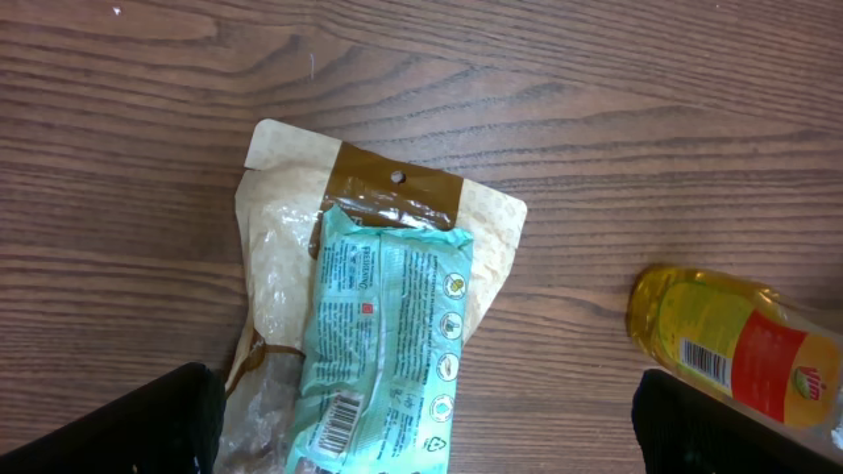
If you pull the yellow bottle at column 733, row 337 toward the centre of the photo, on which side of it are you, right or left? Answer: Left.
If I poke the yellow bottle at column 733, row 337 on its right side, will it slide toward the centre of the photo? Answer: Yes.
